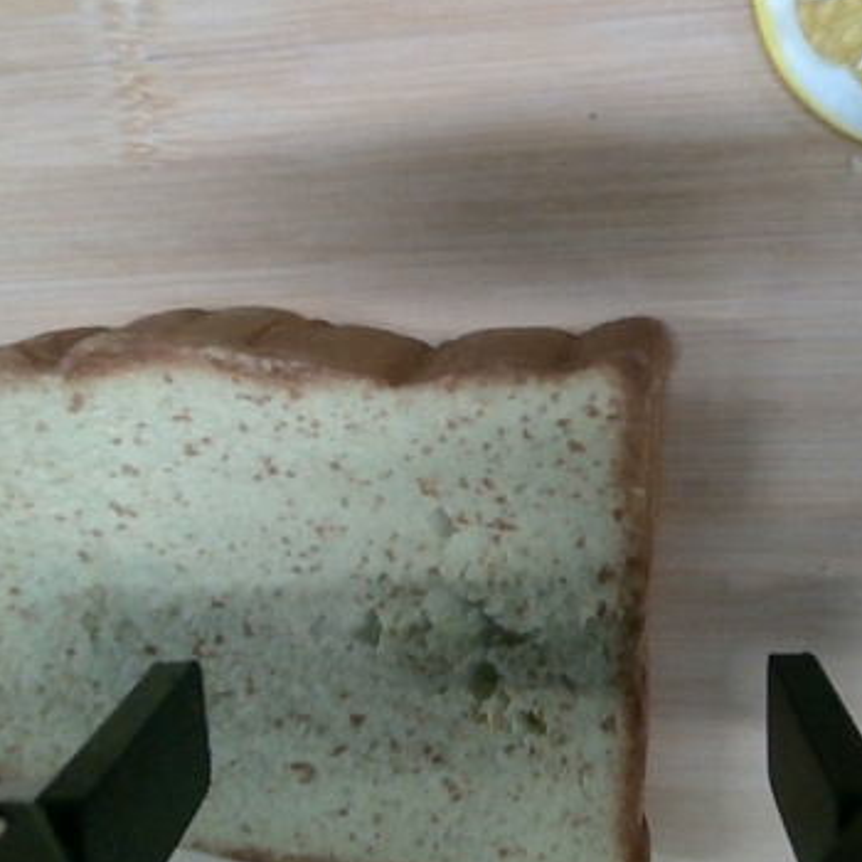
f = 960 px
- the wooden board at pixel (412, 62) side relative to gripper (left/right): left
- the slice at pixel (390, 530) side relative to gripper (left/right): left
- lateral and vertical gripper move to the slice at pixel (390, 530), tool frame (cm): 1.7 left, then 2.3 up
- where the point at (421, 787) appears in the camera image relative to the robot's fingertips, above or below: below
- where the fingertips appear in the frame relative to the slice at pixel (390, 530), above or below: below
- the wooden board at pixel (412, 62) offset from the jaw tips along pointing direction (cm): 0.6
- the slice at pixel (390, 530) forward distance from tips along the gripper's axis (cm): 0.5
